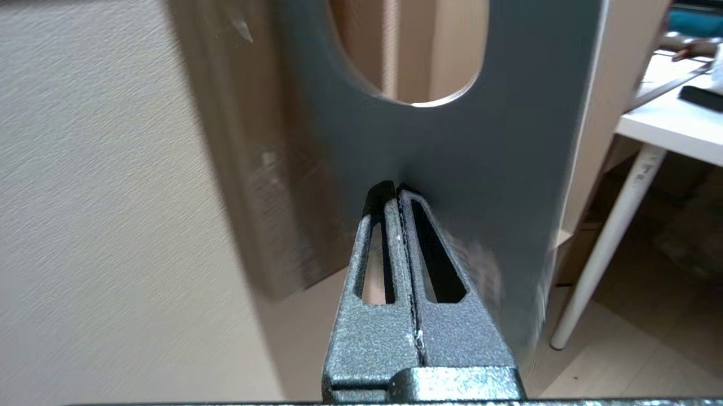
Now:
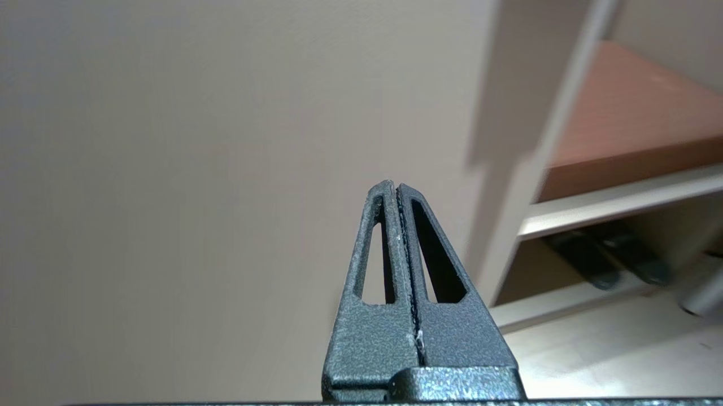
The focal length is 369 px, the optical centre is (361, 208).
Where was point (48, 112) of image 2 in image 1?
out of view
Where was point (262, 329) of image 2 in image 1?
out of view
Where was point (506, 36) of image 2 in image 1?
[277, 342]
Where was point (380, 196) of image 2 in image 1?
on the gripper
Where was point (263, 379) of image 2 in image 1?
out of view
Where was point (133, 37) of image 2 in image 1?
out of view
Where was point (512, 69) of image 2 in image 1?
[299, 354]
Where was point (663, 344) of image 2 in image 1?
[546, 390]
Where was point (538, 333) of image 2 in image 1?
out of view
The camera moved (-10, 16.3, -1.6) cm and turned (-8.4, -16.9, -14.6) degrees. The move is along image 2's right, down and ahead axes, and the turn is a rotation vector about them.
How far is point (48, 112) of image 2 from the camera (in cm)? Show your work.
In image 1: out of view, so can't triangulate
Depth by eye ≈ 20.8 cm
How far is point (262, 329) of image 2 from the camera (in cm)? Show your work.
In image 1: out of view, so can't triangulate
Depth by eye ≈ 41.3 cm
